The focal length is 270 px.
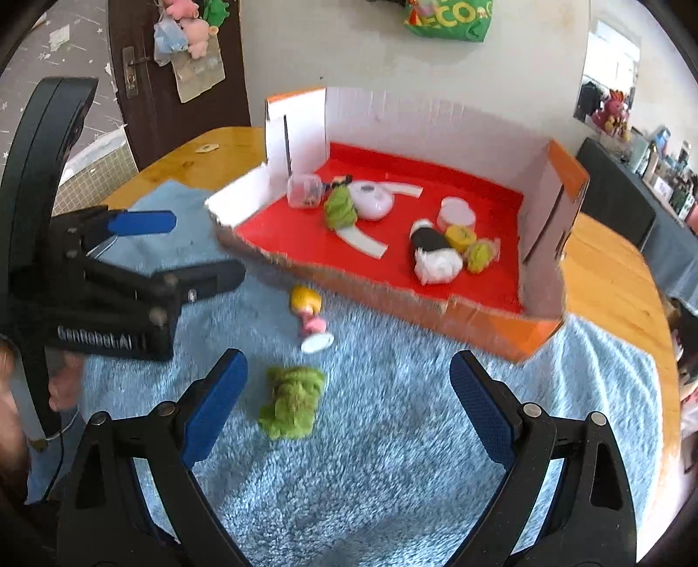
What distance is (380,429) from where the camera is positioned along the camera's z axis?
134mm

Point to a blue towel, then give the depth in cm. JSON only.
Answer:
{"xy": [393, 436], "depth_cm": 13.0}

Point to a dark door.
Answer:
(144, 79)

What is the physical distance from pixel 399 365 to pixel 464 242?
0.12 meters

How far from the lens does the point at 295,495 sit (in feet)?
0.35

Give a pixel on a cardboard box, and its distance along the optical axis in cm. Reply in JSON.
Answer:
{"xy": [537, 332], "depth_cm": 12.2}

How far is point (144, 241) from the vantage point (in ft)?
0.80

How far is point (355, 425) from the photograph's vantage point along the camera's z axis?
0.446ft

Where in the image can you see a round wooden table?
(611,271)

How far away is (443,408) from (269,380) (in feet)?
0.35

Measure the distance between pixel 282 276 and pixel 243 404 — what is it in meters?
0.10

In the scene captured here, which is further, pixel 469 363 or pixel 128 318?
pixel 469 363

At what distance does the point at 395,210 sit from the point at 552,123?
1.16 meters

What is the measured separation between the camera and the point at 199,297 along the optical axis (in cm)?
11.1

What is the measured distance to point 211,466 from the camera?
11.4 cm

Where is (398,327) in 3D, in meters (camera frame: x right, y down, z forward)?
(0.035, 0.034, 0.179)

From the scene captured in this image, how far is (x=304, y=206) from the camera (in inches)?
10.56

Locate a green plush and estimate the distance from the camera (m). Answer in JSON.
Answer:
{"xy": [292, 401], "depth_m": 0.119}

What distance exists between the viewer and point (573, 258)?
0.779ft

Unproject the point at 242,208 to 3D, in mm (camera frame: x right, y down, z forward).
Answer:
(-102, -68, 245)

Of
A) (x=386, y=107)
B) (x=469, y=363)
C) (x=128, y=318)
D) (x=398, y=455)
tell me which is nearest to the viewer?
(x=128, y=318)

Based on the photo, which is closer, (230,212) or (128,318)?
(128,318)
